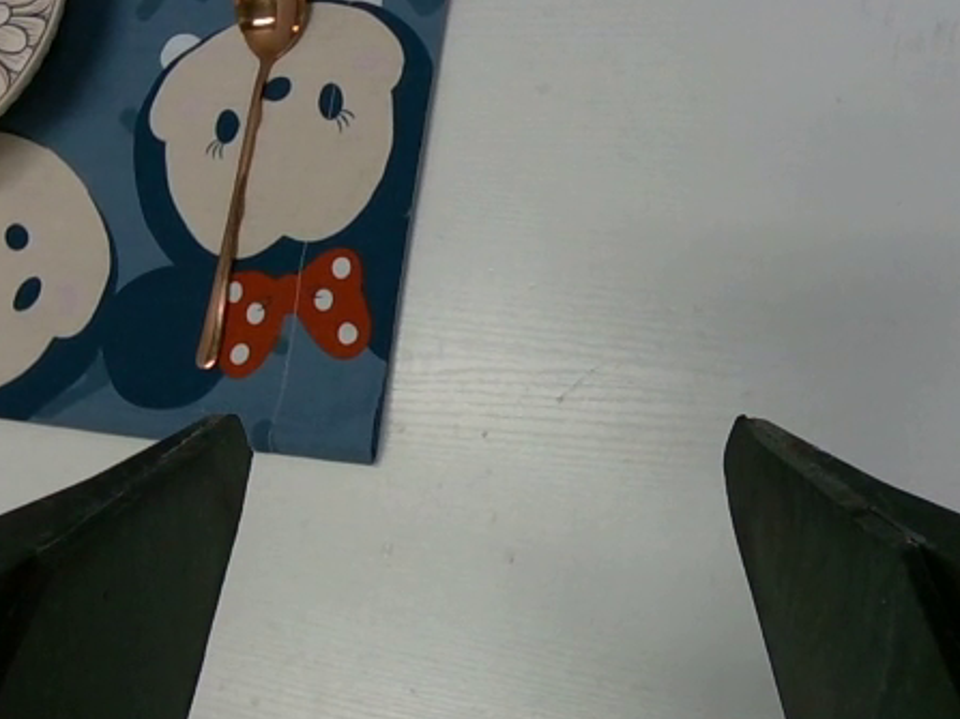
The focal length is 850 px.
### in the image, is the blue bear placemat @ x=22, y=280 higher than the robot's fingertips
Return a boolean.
true

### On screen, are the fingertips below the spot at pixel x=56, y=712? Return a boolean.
false

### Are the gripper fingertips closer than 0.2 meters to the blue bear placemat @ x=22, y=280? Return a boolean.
false

